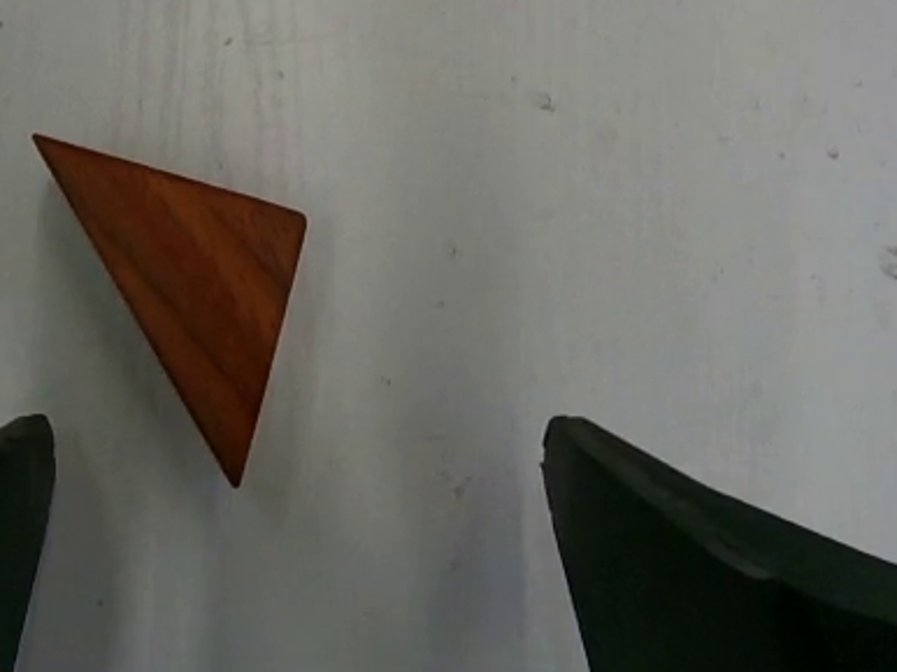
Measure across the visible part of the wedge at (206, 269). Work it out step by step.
Actual span: about 2.9 cm
Endpoints: (131, 313), (302, 215)
Span in pixels = sqrt((302 - 131)^2 + (313 - 215)^2) = 197 px
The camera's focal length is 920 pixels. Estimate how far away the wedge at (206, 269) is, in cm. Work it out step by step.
Depth = focal length * actual span / span in pixels = 920 * 2.9 / 197 = 13.5 cm
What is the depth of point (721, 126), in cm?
18.4
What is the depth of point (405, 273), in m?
0.171
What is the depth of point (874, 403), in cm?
18.7
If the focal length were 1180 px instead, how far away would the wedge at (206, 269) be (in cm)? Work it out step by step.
Depth = focal length * actual span / span in pixels = 1180 * 2.9 / 197 = 17.4 cm
